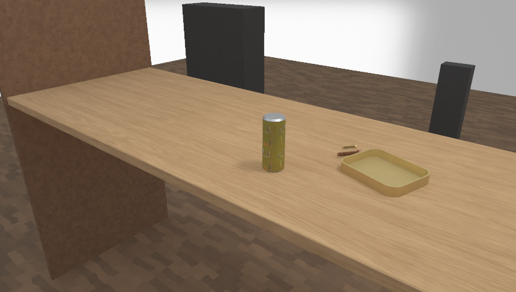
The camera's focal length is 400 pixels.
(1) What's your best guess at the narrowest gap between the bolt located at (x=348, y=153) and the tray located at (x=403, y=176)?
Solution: 1.5 cm
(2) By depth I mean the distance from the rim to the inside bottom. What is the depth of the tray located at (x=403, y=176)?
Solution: 2.1 cm
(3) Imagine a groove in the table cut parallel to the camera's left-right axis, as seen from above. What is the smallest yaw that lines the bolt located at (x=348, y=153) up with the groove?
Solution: 11°
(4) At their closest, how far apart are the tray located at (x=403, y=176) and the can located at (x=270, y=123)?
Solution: 13.4 cm
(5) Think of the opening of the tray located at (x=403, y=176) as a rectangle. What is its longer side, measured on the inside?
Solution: 16.3 cm
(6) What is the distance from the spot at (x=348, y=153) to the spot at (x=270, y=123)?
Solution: 24.8 cm
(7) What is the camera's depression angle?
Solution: 24°
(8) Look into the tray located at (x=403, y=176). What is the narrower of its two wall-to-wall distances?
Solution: 13.0 cm
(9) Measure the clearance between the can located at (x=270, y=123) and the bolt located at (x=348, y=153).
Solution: 15.0 cm
